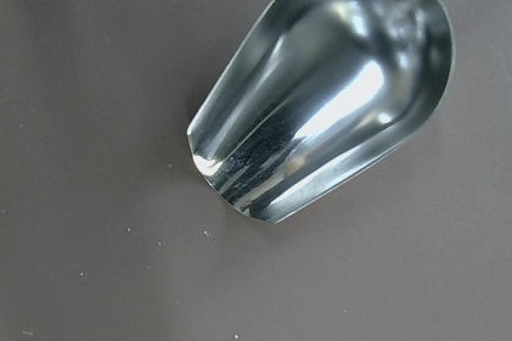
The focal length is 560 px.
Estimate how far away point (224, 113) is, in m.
0.30
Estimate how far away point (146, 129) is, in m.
0.32
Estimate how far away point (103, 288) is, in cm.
32.2
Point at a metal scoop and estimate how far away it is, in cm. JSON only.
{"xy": [325, 80], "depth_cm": 28.9}
